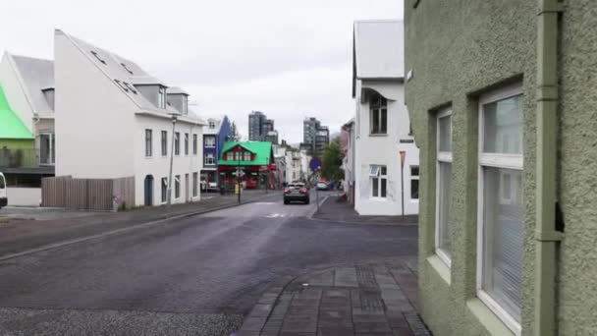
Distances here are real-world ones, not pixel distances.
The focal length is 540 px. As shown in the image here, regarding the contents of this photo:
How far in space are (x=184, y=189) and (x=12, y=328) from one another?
112 ft

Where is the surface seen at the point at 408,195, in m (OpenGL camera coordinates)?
(5.23, -1.28, -25.53)

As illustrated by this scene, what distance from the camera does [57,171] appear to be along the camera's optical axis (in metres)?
31.9

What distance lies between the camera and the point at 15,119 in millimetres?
35688

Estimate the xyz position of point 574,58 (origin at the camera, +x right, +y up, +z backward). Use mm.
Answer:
(1193, 473, -2326)

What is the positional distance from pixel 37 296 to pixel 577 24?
8.43 meters

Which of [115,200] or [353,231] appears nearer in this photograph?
[353,231]

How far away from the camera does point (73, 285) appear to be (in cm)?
920

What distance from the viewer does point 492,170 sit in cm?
404

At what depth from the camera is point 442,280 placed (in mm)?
5301

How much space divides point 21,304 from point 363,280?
215 inches

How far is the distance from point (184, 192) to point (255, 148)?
3665cm

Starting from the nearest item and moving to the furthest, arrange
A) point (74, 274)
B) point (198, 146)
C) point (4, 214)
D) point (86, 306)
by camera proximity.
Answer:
point (86, 306) < point (74, 274) < point (4, 214) < point (198, 146)

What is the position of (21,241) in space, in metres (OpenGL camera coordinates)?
(-7.93, -2.09, -15.41)

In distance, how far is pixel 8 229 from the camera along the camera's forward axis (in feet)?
60.5

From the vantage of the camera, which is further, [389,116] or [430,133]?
[389,116]

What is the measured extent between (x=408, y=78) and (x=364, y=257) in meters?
6.11

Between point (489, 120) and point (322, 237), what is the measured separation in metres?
13.3

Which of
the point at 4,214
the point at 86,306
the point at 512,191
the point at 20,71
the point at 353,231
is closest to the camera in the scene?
the point at 512,191

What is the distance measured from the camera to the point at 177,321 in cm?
696

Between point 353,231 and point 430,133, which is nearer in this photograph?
point 430,133

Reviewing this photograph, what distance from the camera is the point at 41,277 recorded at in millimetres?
9922

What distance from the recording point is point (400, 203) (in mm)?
25719
